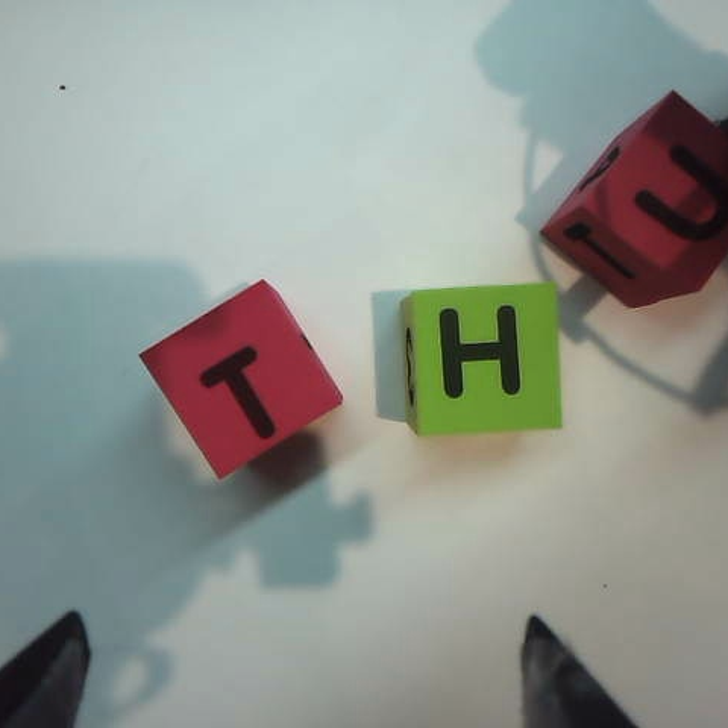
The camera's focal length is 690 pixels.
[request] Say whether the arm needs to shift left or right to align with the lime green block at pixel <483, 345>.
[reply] Looks like right.
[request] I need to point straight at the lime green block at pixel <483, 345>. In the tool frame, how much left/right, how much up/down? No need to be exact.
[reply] Move the gripper 5 centimetres right and 3 centimetres down.
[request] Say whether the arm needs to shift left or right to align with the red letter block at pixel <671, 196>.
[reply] Looks like right.
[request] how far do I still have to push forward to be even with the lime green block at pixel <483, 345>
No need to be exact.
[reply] 15 centimetres.
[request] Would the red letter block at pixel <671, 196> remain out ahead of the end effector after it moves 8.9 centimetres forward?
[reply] Yes.
